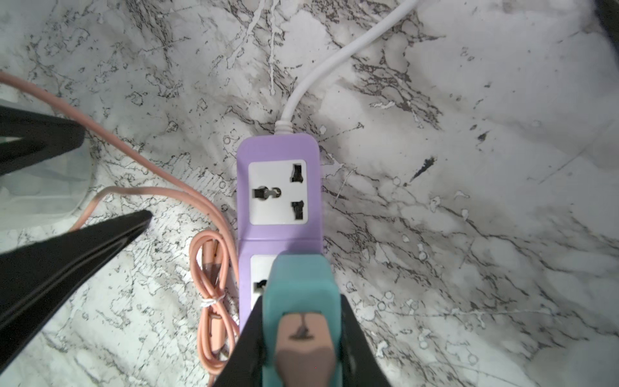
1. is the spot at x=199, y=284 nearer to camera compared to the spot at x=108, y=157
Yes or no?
yes
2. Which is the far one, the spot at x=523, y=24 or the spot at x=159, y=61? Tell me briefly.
The spot at x=159, y=61, I'd say.
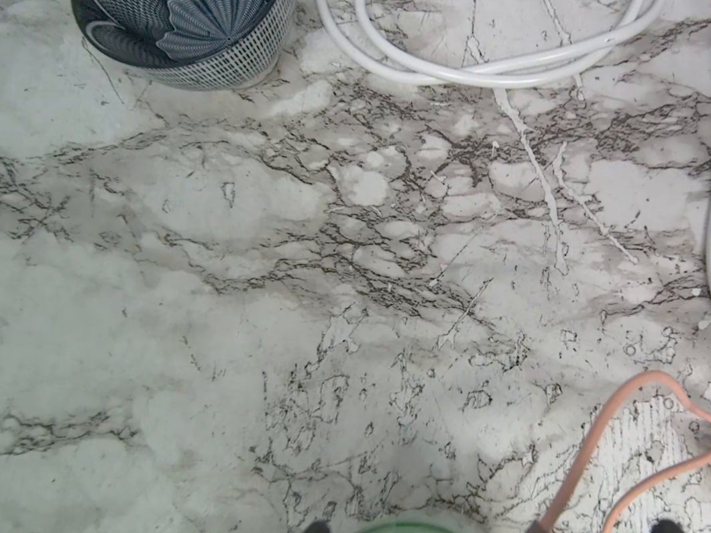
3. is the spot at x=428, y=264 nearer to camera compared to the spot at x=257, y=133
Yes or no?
yes
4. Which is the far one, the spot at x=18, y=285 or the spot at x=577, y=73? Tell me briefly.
The spot at x=18, y=285, I'd say.
